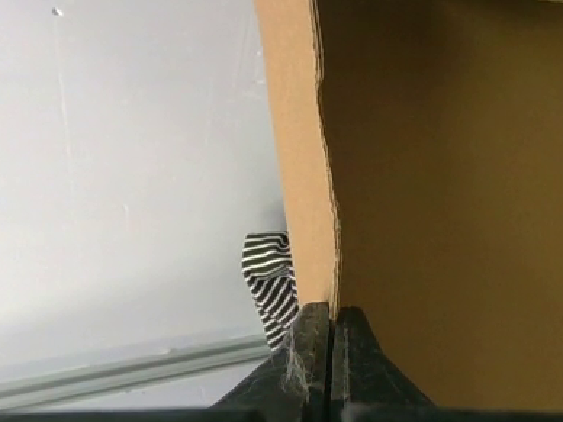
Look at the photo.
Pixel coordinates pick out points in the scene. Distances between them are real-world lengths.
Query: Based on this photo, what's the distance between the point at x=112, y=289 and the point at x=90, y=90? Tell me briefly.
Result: Around 254 millimeters, point to point.
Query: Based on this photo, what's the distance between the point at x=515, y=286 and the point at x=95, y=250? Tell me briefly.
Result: Around 462 millimeters, point to point.
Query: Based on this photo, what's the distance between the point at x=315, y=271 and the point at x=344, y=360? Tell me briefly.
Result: Around 51 millimeters, point to point.
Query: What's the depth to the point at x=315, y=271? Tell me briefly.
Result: About 149 millimeters.
